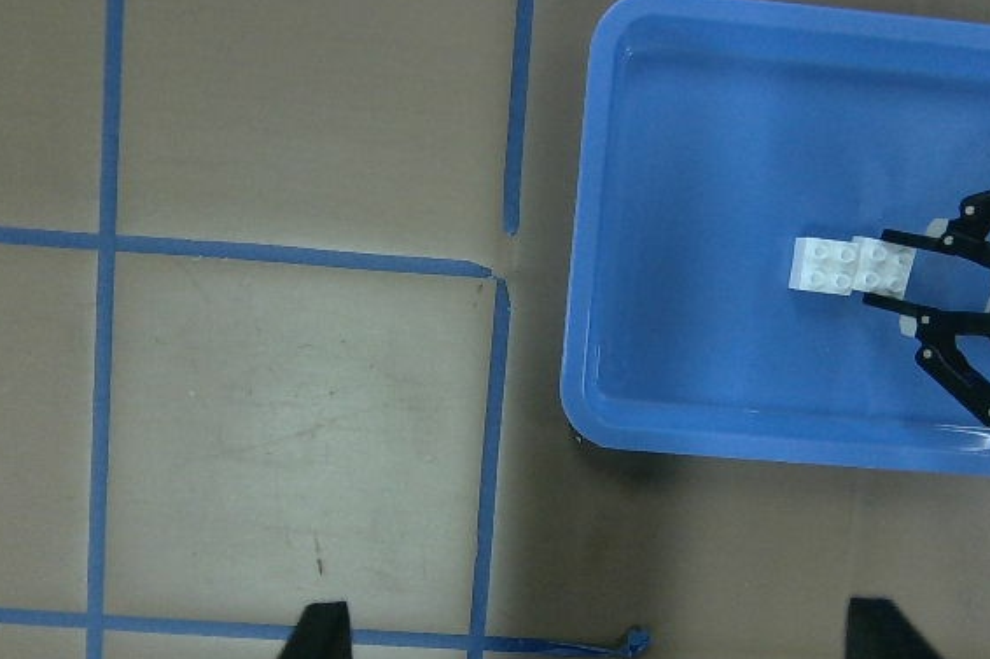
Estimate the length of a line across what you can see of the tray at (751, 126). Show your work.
True span ~ 26.5 cm
Edges: (823, 463), (861, 12)
Apparent span = sqrt((861 - 823)**2 + (463 - 12)**2) = 453 px
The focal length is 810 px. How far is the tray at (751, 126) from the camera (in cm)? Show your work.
Distance = focal length * true span / apparent span = 810 * 26.5 / 453 = 47.4 cm
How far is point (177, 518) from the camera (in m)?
0.51
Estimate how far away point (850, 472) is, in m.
0.52
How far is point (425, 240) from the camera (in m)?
0.50
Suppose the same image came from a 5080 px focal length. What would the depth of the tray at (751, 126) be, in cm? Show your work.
Distance = focal length * true span / apparent span = 5080 * 26.5 / 453 = 297.2 cm
